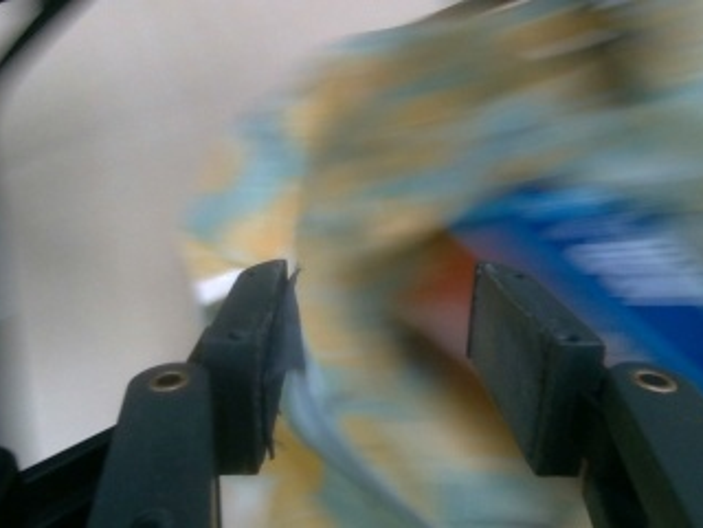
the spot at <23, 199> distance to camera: 27.0 cm
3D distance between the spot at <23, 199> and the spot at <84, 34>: 14.2 cm
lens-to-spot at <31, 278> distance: 24.8 cm
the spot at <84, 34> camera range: 33.4 cm
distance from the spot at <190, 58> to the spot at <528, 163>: 24.1 cm
